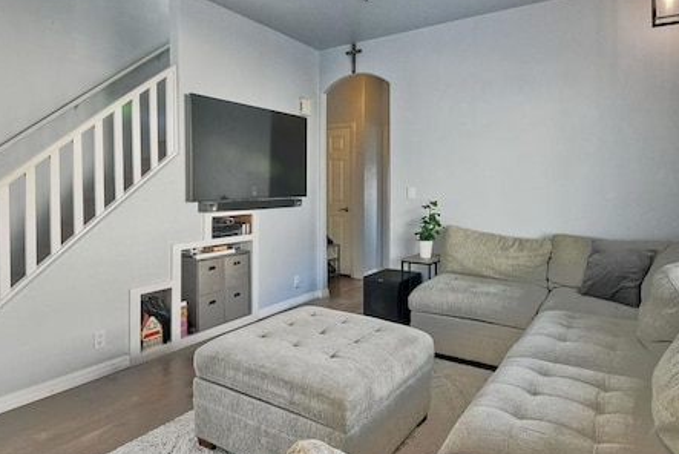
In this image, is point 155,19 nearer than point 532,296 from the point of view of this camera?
No

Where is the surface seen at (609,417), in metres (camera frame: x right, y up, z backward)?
(0.87, -0.61, -1.44)

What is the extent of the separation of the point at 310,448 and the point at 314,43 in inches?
168

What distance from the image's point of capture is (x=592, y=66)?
10.7 ft

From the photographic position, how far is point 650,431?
4.43ft

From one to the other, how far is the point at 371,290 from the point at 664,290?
207 centimetres

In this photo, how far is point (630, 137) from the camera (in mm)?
3204

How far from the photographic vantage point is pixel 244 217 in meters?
3.95

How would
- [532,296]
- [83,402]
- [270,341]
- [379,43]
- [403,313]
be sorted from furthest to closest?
1. [379,43]
2. [403,313]
3. [532,296]
4. [83,402]
5. [270,341]

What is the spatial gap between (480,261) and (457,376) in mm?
1048

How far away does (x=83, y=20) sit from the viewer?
354cm

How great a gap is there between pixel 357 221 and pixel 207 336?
2.71 m

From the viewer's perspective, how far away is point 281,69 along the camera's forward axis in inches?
164

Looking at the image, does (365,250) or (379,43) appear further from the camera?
(365,250)

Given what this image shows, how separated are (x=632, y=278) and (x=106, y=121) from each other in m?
4.44

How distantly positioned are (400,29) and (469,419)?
11.9 feet

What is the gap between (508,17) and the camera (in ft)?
11.7

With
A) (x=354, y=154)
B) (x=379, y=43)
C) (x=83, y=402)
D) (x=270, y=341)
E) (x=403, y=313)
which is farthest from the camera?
(x=354, y=154)

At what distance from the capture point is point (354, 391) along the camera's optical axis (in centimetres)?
168

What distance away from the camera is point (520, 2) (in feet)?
11.2

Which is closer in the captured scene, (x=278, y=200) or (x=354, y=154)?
(x=278, y=200)

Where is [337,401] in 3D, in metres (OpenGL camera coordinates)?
(-0.01, -0.64, -1.65)

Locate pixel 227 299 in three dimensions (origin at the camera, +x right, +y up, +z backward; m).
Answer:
(-0.96, -0.61, -3.73)
